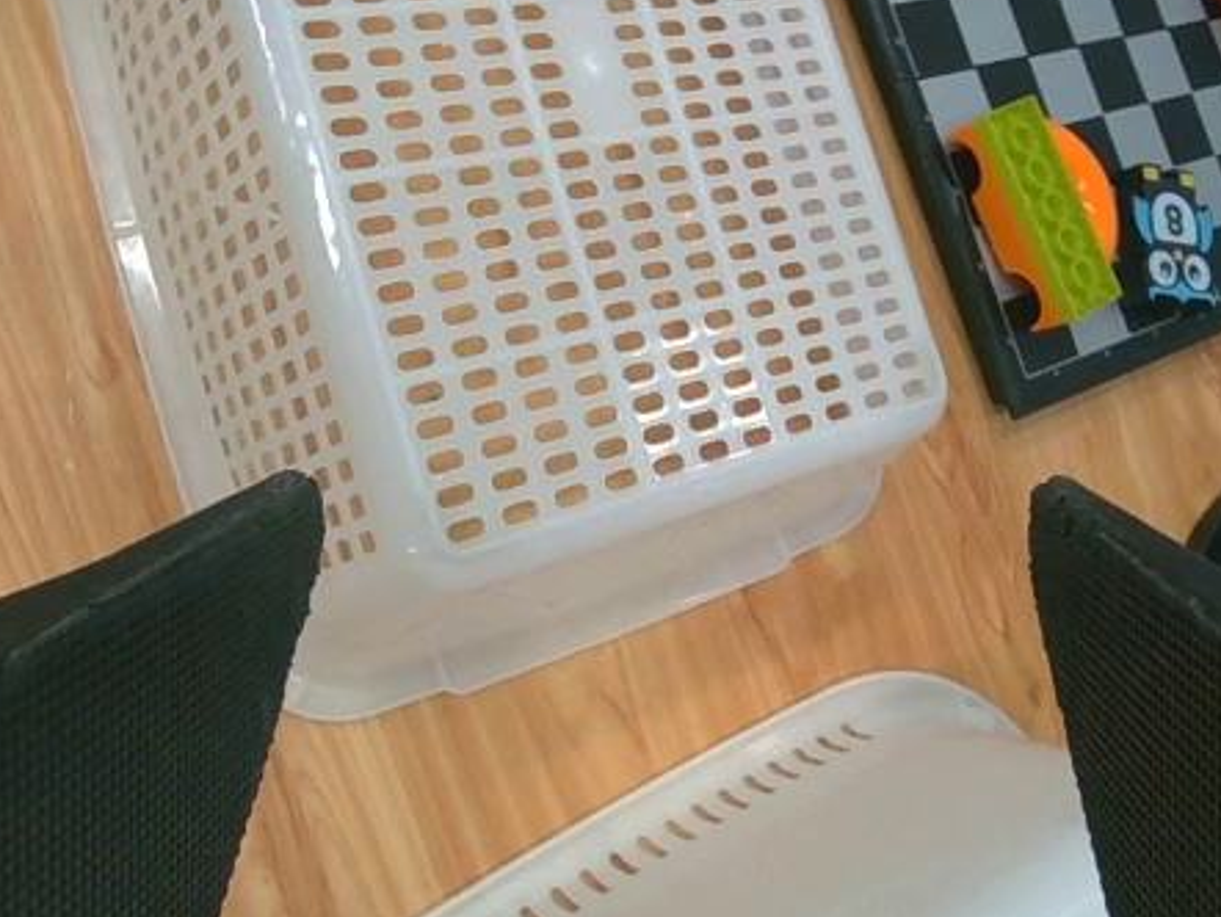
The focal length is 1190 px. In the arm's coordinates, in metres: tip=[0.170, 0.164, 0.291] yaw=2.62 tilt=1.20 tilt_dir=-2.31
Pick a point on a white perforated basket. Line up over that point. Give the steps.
White perforated basket: pixel (490, 186)
Spot straight below the gripper: (287, 615)
Gap right in the picture ≈ 0.027 m
Gap up in the picture ≈ 0.116 m
Picture right, in the arm's axes = (cos(yaw), sin(yaw)) = (cos(2.62), sin(2.62)) = (-0.867, 0.498)
Picture up, in the arm's axes = (-sin(yaw), cos(yaw)) = (-0.498, -0.867)
Move = gap right × picture right + gap up × picture up = 0.027 × (-0.867, 0.498) + 0.116 × (-0.498, -0.867) = (-0.081, -0.087) m
Goal = tip + move = (0.170, 0.164) + (-0.081, -0.087) = (0.089, 0.077) m
Distance to move = √((-0.081)² + (-0.087)²) = 0.119 m
Lined up already (within 0.02 m)? 0.119 ≥ 0.02, so no
